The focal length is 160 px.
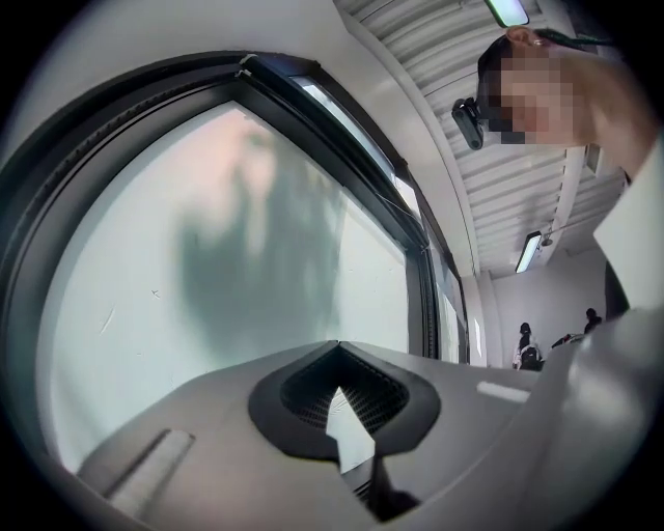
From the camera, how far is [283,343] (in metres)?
0.219

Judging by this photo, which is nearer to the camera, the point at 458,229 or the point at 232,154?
the point at 232,154

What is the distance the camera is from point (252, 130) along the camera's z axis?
262 millimetres

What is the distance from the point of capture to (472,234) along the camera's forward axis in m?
1.680

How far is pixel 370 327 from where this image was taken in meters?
0.375

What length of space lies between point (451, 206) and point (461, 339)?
1677 mm

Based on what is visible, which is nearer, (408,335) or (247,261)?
(247,261)

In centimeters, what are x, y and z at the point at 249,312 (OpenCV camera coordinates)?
(-11.7, 6.9, 19.7)

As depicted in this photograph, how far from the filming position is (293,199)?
0.301 m

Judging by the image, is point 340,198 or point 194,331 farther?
point 340,198

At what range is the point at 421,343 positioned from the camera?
1.505 feet

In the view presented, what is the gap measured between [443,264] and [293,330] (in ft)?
7.519

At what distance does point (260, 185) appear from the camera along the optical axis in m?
0.255

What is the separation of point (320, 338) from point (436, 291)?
0.544m

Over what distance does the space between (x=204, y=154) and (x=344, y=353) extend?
0.342 metres

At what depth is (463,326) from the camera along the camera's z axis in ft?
6.064

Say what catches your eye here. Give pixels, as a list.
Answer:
- glass (206, 259)

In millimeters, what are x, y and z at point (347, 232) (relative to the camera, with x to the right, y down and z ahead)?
(34, -79, 402)
